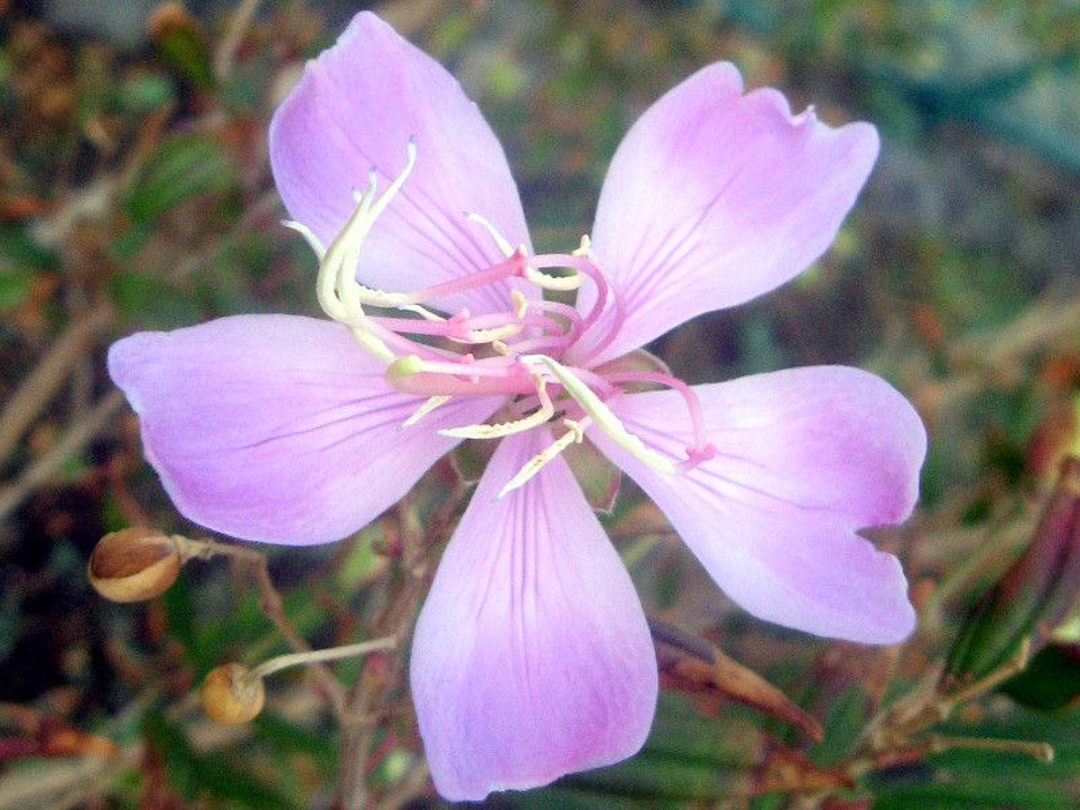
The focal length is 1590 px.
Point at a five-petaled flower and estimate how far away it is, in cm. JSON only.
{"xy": [542, 392], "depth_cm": 12.0}
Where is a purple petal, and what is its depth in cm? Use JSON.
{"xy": [277, 425], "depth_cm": 12.0}
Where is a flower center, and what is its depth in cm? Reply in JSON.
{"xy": [496, 340], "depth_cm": 12.3}
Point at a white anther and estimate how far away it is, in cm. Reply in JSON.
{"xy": [348, 257], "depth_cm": 11.0}
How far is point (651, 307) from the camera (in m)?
0.134
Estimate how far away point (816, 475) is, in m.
0.125
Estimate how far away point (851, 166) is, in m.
0.132
